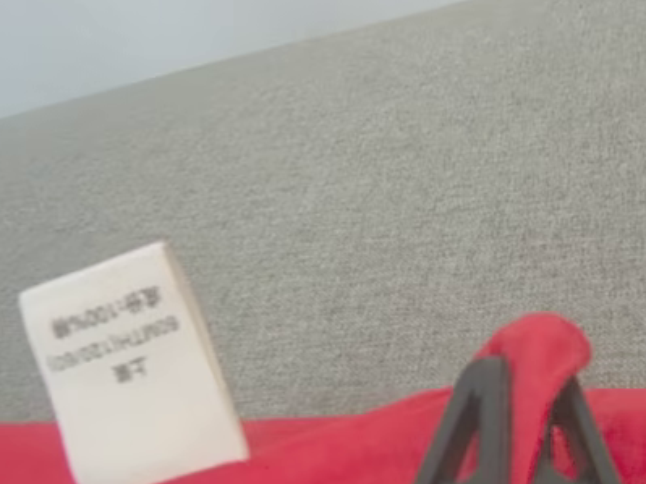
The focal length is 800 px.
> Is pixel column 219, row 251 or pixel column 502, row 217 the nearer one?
Pixel column 502, row 217
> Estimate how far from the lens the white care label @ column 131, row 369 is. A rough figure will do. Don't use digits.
Twelve centimetres
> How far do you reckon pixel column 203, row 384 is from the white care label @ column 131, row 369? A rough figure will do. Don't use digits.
One centimetre
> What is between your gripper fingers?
A fold of red fabric.
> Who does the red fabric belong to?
I can't tell from the photo who owns it.
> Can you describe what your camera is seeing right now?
I see red fabric along the bottom of the view, with a white tag printed with dark text standing up on the left. My dark gripper fingers are at the lower right, around a raised fold of the fabric. Behind it all is a plain grey textured surface, with a paler area at the top left.
